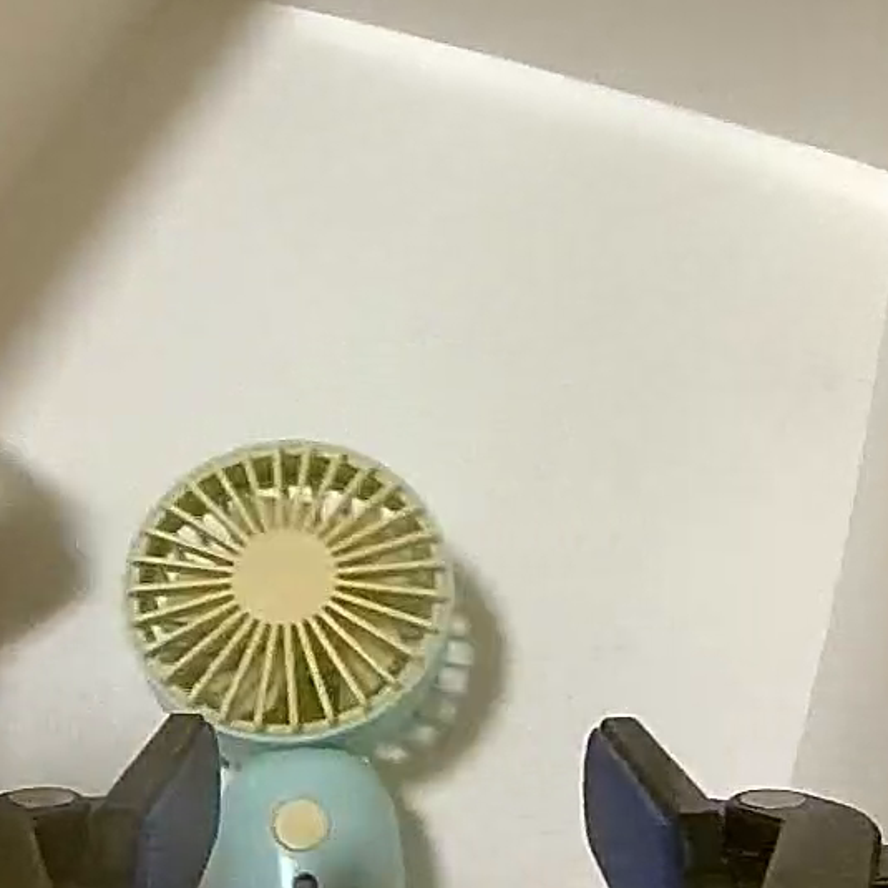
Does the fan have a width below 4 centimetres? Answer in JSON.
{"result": false}
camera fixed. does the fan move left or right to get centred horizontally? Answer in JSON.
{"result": "right"}
